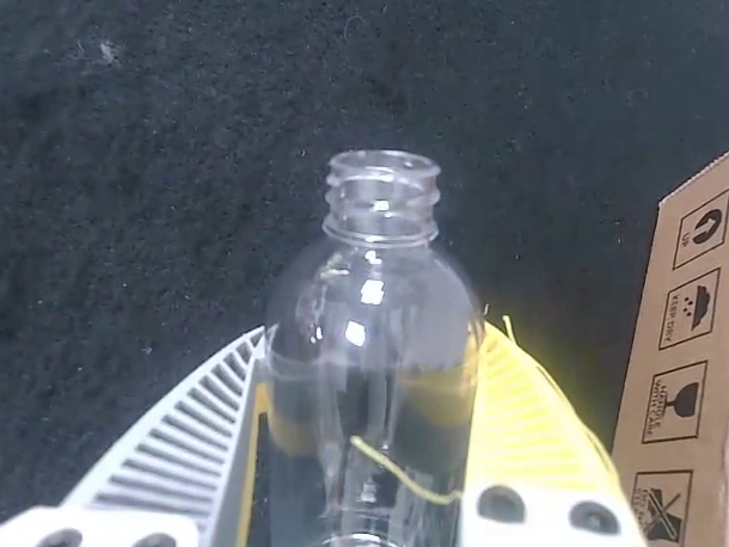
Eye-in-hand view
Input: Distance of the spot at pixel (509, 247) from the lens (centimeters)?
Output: approx. 19.9 cm
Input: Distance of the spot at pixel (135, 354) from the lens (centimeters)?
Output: approx. 16.2 cm
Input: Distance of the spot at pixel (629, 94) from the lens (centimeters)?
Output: approx. 23.9 cm
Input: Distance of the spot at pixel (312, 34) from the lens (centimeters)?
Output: approx. 21.8 cm
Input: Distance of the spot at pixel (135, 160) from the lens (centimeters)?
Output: approx. 18.3 cm
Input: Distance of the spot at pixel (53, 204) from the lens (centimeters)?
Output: approx. 17.3 cm
